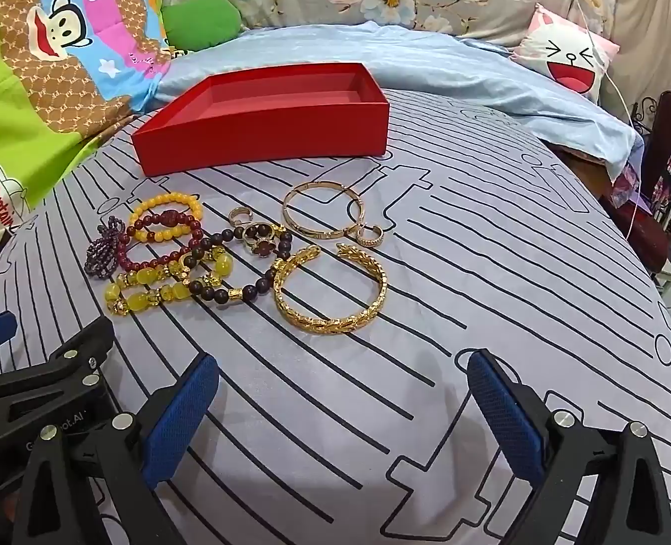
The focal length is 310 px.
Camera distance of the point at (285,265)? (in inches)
6.8
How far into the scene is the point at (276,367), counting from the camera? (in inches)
5.3
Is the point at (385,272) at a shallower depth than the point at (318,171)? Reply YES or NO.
YES
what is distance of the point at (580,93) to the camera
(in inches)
27.1
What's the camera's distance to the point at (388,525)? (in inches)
3.4
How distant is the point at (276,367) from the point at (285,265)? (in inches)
2.4
